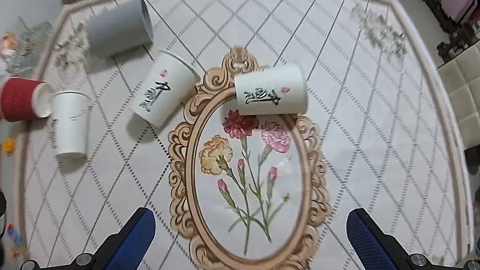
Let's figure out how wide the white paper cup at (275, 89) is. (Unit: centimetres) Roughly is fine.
Approx. 6cm
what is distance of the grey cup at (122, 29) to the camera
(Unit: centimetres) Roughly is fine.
Approx. 28cm
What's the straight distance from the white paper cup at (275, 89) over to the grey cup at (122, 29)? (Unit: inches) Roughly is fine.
Approx. 10in
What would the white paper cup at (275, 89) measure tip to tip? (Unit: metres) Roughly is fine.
Approx. 0.09m
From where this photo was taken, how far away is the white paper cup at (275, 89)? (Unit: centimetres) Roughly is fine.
Approx. 28cm
